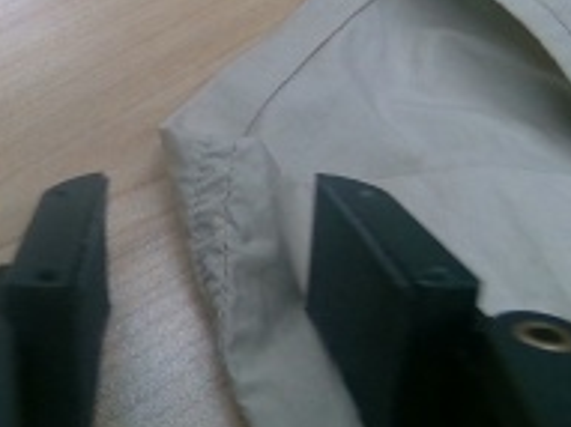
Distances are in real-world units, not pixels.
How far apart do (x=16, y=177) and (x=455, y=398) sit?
81 mm

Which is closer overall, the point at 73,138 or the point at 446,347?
the point at 446,347

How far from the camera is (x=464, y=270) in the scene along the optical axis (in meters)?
0.075

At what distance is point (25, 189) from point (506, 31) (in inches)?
3.63

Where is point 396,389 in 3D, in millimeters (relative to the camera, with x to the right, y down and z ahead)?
(11, 19, 75)

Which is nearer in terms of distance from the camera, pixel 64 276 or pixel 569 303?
pixel 64 276

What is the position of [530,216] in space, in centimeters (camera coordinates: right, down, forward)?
(3.5, 0.0, 10.3)

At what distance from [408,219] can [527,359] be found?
0.076ft

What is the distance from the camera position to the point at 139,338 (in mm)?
103

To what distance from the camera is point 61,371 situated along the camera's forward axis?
0.070 meters

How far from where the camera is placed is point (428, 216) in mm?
103

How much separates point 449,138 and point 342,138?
0.68 inches

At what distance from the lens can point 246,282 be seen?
0.092 meters

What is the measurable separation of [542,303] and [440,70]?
47mm

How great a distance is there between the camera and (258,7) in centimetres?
14.3

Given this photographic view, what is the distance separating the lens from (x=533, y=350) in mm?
69

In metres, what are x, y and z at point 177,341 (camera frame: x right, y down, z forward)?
(-0.017, 0.020, 0.100)

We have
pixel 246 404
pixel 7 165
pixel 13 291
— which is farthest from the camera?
pixel 7 165

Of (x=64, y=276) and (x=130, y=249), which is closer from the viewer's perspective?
(x=64, y=276)

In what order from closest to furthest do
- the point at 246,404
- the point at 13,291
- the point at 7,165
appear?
1. the point at 13,291
2. the point at 246,404
3. the point at 7,165

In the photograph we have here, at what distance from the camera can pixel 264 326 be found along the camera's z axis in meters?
0.091

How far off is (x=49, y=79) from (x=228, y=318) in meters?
0.066

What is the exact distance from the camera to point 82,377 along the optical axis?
0.072 meters
